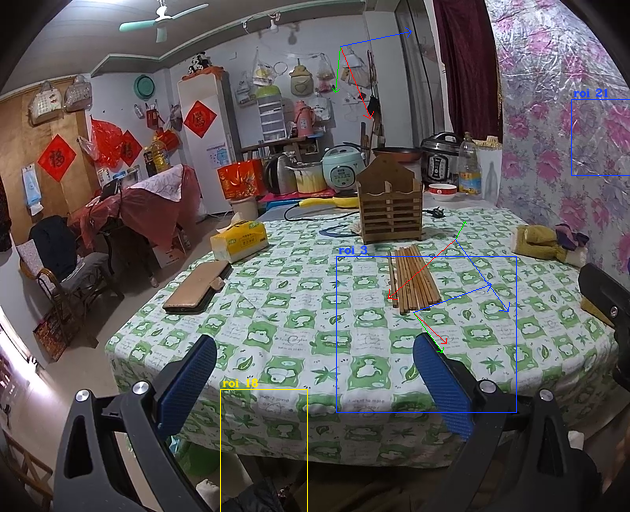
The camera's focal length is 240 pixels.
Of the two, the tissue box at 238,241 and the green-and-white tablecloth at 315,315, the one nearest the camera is the green-and-white tablecloth.
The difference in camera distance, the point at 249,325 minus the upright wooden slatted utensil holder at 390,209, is -7.5 in.
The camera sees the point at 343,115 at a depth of 87.9 in.
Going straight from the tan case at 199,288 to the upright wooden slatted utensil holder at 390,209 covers 16.9 in.
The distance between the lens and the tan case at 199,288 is 16.2 in.
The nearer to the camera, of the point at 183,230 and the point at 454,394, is the point at 454,394.
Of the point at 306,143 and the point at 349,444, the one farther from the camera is the point at 306,143.
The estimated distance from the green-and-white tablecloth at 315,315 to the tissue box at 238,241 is 11.7 in.
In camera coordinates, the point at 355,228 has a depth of 24.1 in.
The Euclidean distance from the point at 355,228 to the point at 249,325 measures 15.5 in.
